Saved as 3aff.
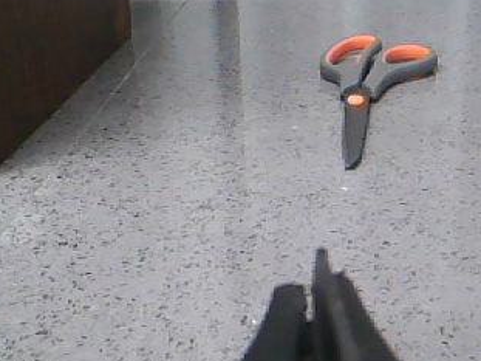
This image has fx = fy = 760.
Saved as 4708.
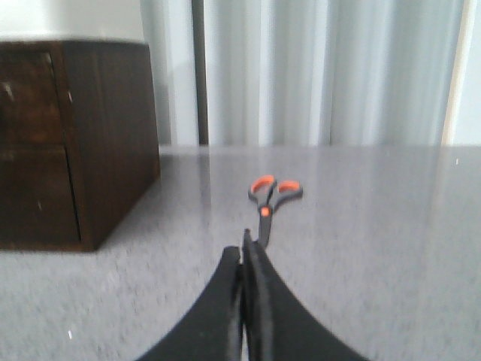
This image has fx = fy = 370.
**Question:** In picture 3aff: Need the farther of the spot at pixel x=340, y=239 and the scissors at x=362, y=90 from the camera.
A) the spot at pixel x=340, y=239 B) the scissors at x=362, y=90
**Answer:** B) the scissors at x=362, y=90

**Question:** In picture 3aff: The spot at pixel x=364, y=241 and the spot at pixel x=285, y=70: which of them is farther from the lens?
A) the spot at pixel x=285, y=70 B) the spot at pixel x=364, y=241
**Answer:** A) the spot at pixel x=285, y=70

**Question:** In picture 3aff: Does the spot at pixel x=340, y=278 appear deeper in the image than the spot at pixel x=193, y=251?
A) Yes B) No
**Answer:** B) No

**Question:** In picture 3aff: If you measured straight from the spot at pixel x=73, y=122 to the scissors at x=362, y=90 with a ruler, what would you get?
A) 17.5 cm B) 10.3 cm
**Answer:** A) 17.5 cm

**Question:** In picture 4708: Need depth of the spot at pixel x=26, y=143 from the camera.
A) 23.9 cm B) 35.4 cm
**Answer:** B) 35.4 cm

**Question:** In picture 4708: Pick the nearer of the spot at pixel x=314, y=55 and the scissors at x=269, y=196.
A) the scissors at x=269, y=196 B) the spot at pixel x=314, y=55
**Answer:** A) the scissors at x=269, y=196

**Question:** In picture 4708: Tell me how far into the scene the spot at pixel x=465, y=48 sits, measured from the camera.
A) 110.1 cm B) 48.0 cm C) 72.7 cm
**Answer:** C) 72.7 cm

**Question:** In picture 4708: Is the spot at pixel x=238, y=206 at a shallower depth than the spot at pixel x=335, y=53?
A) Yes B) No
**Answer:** A) Yes

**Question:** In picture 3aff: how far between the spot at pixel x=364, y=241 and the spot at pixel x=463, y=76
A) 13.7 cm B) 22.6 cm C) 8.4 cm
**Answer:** B) 22.6 cm

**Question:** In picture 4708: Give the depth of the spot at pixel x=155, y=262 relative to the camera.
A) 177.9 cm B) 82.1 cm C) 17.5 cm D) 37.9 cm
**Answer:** D) 37.9 cm

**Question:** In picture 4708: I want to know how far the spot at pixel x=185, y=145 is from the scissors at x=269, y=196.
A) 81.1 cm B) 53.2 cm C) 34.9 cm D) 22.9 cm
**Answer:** C) 34.9 cm

